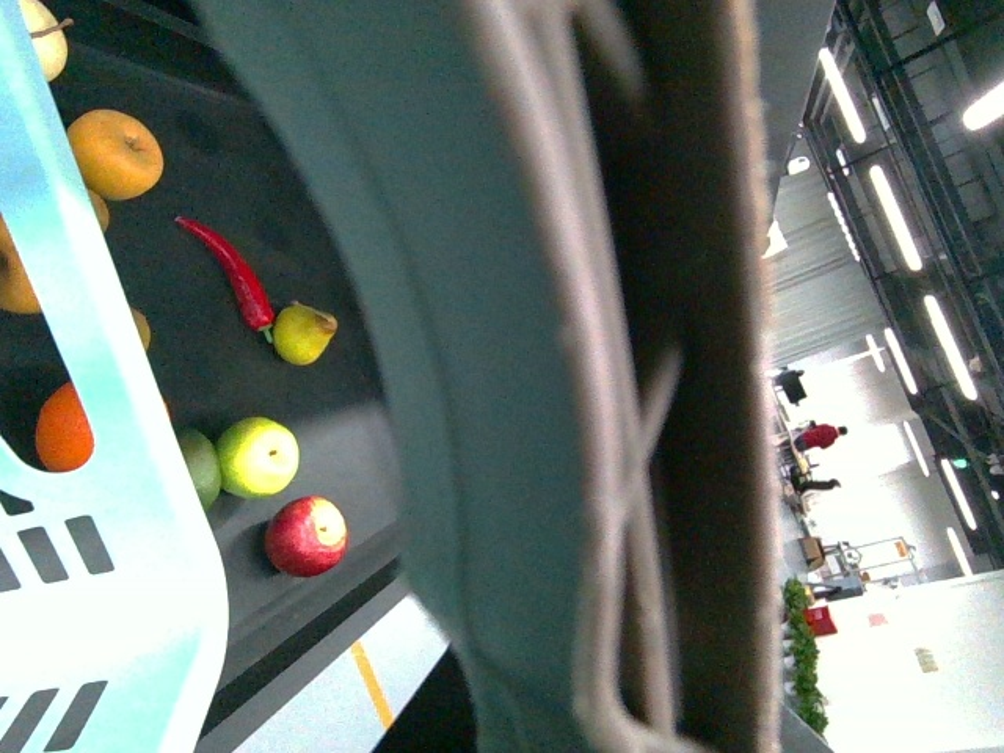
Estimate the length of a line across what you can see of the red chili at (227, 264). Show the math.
True span ≈ 14.1 cm
Opposite edges: (197, 221), (270, 327)
Span in pixels = √((270 - 197)² + (327 - 221)²) = 129 px
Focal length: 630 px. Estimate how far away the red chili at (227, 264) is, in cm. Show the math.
Depth = focal length · true span / span in pixels = 630 · 14.1 / 129 = 68.9 cm
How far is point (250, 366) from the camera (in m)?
0.703
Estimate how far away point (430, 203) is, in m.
0.060
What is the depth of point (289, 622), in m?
0.633
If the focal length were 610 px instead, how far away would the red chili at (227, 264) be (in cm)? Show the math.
Depth = focal length · true span / span in pixels = 610 · 14.1 / 129 = 66.7 cm
